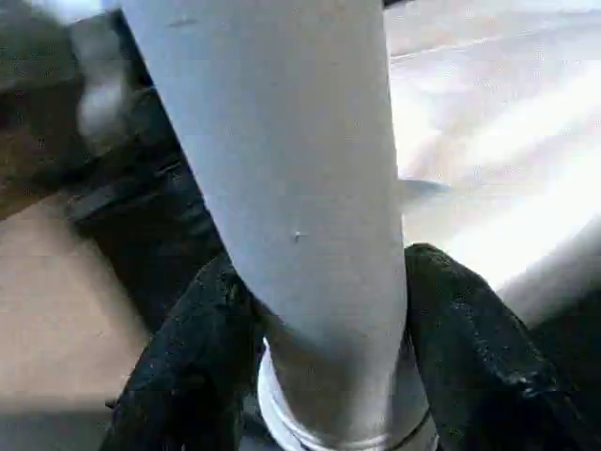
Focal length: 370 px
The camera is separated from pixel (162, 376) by 0.063 m.
